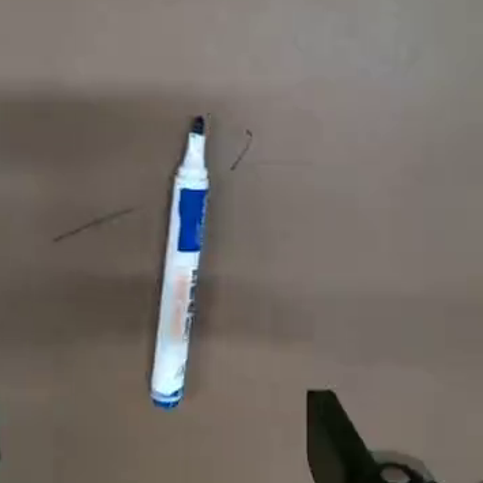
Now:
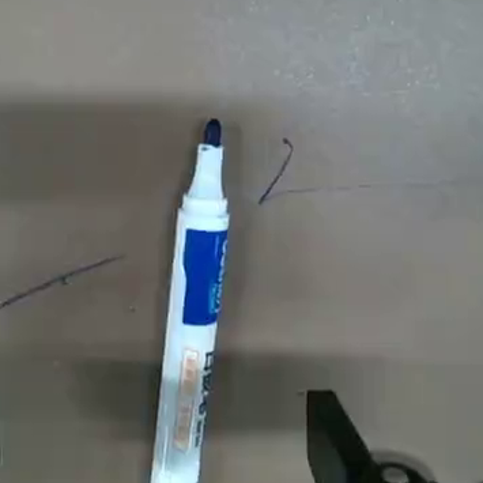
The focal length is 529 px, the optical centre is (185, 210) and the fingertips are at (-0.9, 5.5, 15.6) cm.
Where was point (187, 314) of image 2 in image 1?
[180, 246]
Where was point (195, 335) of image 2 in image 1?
[185, 260]
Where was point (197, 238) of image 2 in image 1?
[188, 195]
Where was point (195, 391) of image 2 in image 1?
[184, 297]
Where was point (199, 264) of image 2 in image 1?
[189, 212]
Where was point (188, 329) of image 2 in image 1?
[181, 256]
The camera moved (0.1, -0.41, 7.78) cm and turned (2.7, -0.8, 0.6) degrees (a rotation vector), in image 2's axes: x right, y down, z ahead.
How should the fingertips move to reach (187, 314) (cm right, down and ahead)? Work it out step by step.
Same point in image 1: (180, 246)
Lens distortion: small
With the camera's turn undone = (180, 246) rotated by (-2.7, 0.8, -0.6) degrees = (188, 271)
Disparity in y = 271 - 314 = -43 px
Pixels from centre = 271 - 210 = 61 px
Depth = (focal length * move down - pixels from centre * move ahead) / disparity = (529 * (-0.41) - 61 * 7.78) / (-43) = (-216.89 - 474.58) / (-43) = -691.47 / (-43) = 16.1 cm
Right of the camera = (x - centre x) * depth / focal length = (187 - 185) * 16.1 / 529 = 0.1 cm
Down from the camera = (y - centre y) * depth / focal length = (314 - 210) * 16.1 / 529 = 3.2 cm
From the fingertips = (right, down, depth) - fingertips = (0.1, 3.2, 16.1) - (-0.9, 5.5, 15.6) = (1.0, -2.3, 0.5) cm
If I closed now, would that point be between the fingertips? no
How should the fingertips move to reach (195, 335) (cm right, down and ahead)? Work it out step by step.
Same point in image 1: (185, 260)
Lens distortion: small
With the camera's turn undone = (185, 260) rotated by (-2.7, 0.8, -0.6) degrees = (193, 285)
Disparity in y = 285 - 335 = -50 px
Pixels from centre = 285 - 210 = 75 px
Depth = (focal length * move down - pixels from centre * move ahead) / disparity = (529 * (-0.41) - 75 * 7.78) / (-50) = (-216.89 - 583.5) / (-50) = -800.39 / (-50) = 16.0 cm
Right of the camera = (x - centre x) * depth / focal length = (195 - 185) * 16.0 / 529 = 0.3 cm
Down from the camera = (y - centre y) * depth / focal length = (335 - 210) * 16.0 / 529 = 3.8 cm
From the fingertips = (right, down, depth) - fingertips = (0.3, 3.8, 16.0) - (-0.9, 5.5, 15.6) = (1.2, -1.7, 0.4) cm
If I closed now, would that point be between the fingertips? maybe
